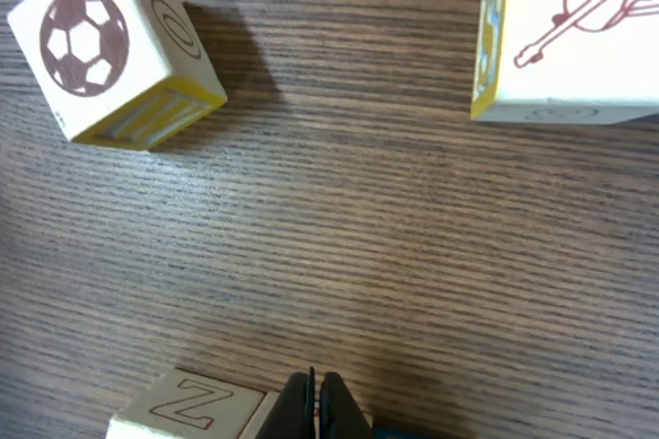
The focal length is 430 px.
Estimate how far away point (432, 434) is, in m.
0.115
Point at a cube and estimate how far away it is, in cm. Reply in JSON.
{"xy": [113, 51], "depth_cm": 8.6}
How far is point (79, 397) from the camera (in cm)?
13.7
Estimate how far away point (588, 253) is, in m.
0.101
